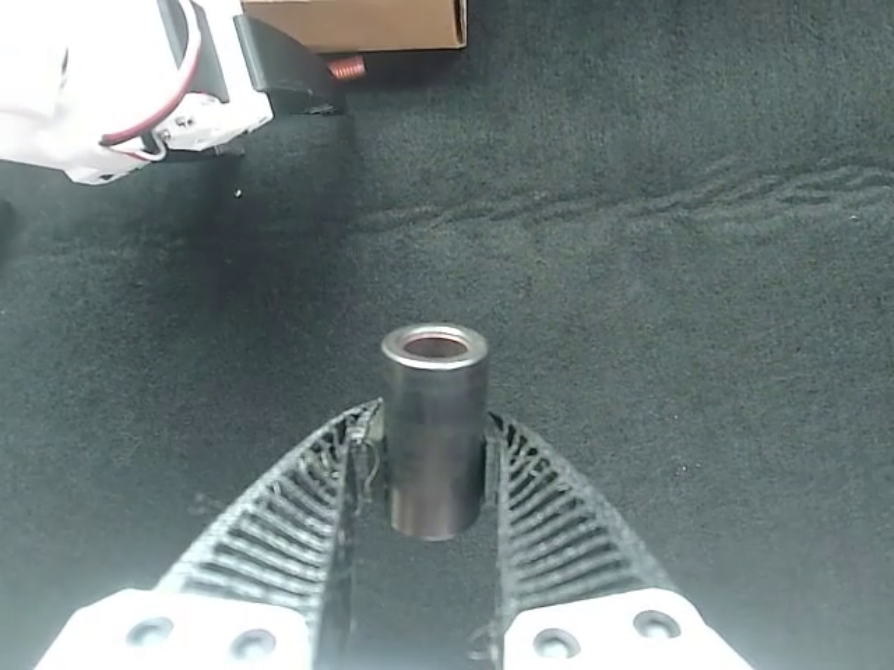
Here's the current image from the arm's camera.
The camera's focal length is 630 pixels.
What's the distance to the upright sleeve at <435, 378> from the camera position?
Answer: 0.106 meters
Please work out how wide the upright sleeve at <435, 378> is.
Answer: 0.018 meters
